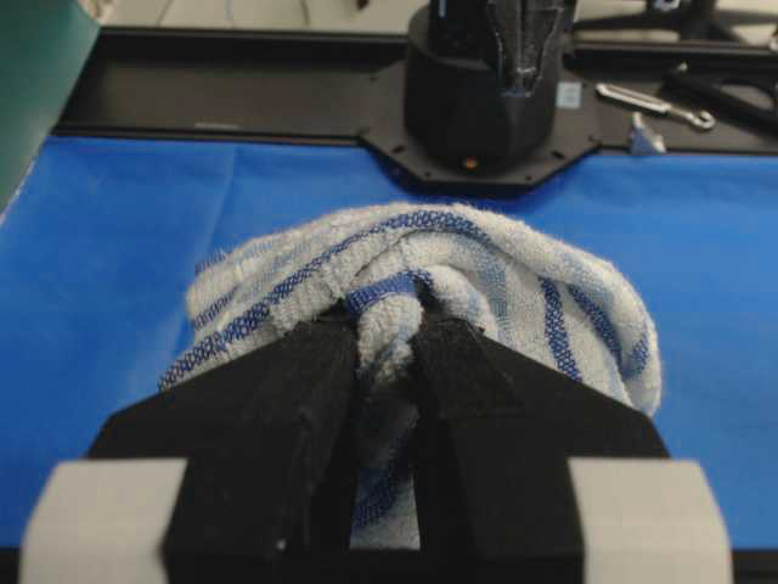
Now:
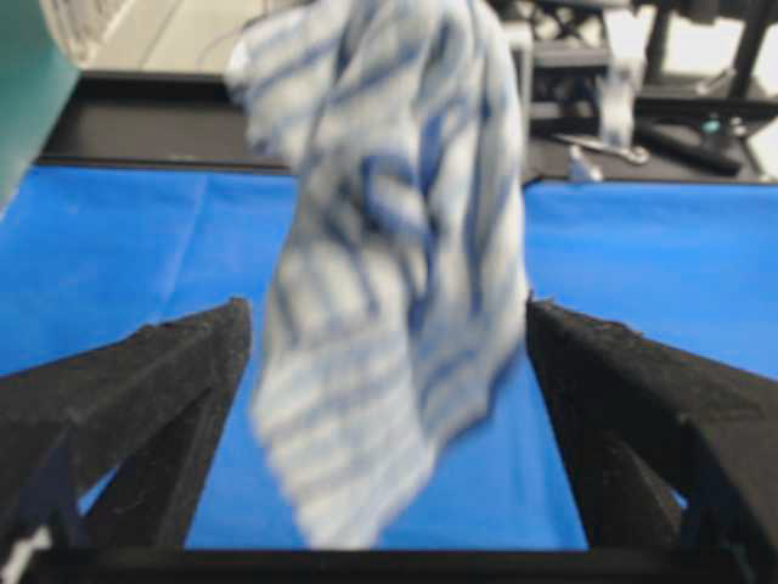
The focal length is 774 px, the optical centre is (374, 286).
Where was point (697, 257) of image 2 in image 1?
[771, 241]
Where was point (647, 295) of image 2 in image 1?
[716, 285]
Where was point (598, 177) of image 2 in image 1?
[661, 147]
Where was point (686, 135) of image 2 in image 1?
[756, 98]
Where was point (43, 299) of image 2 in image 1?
[64, 288]
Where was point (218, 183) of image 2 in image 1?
[248, 154]
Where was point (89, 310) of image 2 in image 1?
[113, 300]
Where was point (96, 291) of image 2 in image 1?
[120, 278]
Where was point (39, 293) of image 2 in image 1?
[60, 281]
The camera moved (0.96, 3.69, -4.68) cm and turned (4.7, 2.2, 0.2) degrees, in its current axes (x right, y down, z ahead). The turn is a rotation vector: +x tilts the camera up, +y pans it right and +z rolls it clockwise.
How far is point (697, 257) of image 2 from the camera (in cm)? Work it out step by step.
In image 1: (771, 241)
Lens distortion: small
Without the rotation = (771, 241) rotated by (-4.7, -2.2, -0.2) degrees = (734, 303)
Shift in y = 303 − 257 = 46 px
Pixels from centre = 303 − 286 = 17 px
Depth = (focal length × move down − pixels from centre × move ahead) ÷ shift = (774 × 3.69 − 17 × (-4.68)) ÷ 46 = (2856.06 − (-79.56)) ÷ 46 = 2935.62 ÷ 46 = 63.8 cm
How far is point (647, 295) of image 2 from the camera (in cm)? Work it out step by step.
In image 1: (716, 285)
Lens distortion: small
Without the rotation = (716, 285) rotated by (-4.7, -2.2, -0.2) degrees = (682, 347)
Shift in y = 347 − 295 = 52 px
Pixels from centre = 347 − 286 = 61 px
Depth = (focal length × move down − pixels from centre × move ahead) ÷ shift = (774 × 3.69 − 61 × (-4.68)) ÷ 52 = (2856.06 − (-285.48)) ÷ 52 = 3141.54 ÷ 52 = 60.4 cm
